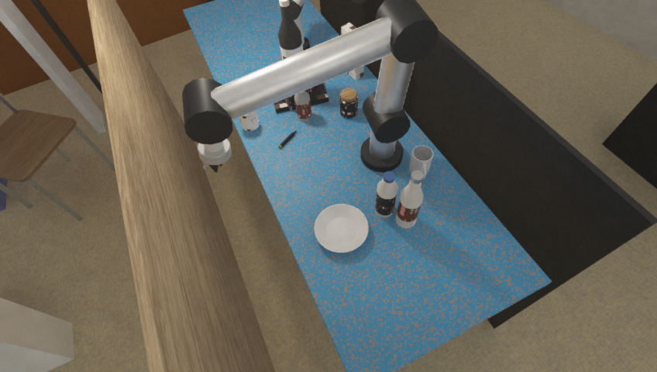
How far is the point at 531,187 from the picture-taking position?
3.648ft

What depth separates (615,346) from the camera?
1.639m

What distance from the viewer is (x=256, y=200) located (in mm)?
2190

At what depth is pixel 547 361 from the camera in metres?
1.621

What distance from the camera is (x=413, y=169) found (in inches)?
44.85

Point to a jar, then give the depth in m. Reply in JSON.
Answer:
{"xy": [349, 103], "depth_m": 1.246}

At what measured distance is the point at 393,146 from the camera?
3.701 ft

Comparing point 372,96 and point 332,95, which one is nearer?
point 372,96

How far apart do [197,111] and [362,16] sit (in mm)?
1197

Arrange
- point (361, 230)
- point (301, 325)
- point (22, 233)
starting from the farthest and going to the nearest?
1. point (22, 233)
2. point (301, 325)
3. point (361, 230)

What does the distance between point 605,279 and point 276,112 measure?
1.835 meters

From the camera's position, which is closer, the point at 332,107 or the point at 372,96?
the point at 372,96

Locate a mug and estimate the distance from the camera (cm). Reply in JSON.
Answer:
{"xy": [421, 155], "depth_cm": 116.0}

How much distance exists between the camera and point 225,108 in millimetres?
816

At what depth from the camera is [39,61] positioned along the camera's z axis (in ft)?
6.778

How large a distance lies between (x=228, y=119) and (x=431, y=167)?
677 millimetres

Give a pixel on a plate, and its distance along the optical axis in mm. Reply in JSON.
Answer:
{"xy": [341, 228], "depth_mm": 1061}

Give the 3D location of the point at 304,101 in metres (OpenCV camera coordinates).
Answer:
(-0.085, -0.292, 1.236)

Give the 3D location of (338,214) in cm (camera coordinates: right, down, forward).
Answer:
(3.2, 8.6, 108.3)

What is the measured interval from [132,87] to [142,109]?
0.267ft

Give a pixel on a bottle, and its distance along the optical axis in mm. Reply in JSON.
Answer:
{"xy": [303, 106], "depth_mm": 1252}
